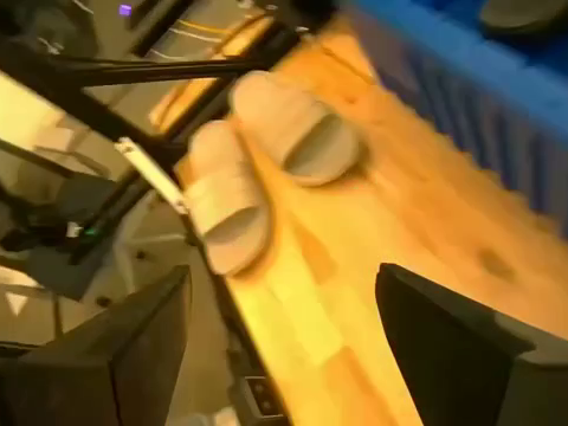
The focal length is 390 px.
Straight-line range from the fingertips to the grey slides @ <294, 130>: 0.39m.
